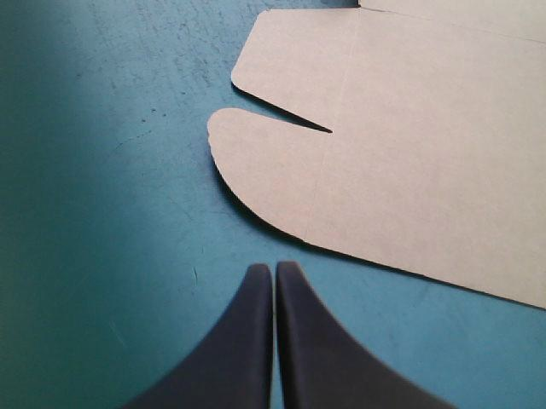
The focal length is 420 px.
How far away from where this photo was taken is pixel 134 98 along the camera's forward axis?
356 millimetres

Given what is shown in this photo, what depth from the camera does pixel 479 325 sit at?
25.9cm

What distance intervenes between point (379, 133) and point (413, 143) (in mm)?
28

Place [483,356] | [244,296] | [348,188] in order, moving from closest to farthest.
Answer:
[244,296] < [483,356] < [348,188]

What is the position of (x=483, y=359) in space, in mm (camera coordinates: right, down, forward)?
(124, 103, 248)

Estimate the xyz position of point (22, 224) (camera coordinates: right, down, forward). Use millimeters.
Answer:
(-163, 27, 282)

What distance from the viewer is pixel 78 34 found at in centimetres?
40.0

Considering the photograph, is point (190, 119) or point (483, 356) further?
point (190, 119)

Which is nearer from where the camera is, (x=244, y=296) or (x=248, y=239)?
(x=244, y=296)

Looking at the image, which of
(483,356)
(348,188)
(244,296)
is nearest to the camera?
(244,296)

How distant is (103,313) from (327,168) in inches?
7.17

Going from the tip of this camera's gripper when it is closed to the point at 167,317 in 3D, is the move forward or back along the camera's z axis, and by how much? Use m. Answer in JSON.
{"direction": "forward", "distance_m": 0.131}

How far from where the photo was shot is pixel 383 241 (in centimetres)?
28.9

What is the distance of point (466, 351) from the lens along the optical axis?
0.821 feet

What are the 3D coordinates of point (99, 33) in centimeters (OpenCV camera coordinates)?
(-16.1, -14.2, 40.2)

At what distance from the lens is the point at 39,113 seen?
13.39 inches

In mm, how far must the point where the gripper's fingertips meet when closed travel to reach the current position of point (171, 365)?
147

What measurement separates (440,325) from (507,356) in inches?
1.56

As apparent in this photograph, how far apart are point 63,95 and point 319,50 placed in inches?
9.10

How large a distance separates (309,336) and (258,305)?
0.016 metres

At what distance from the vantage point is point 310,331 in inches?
3.19

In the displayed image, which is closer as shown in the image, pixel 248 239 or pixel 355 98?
pixel 248 239

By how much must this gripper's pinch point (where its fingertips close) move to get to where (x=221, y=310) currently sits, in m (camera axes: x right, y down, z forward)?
(-0.031, 0.045, 0.135)

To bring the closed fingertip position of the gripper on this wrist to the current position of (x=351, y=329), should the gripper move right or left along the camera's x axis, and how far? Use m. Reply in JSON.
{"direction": "right", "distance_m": 0.047}

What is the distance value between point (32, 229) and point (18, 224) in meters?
0.011

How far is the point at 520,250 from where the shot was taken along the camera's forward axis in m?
0.291

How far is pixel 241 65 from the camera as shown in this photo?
1.269 feet
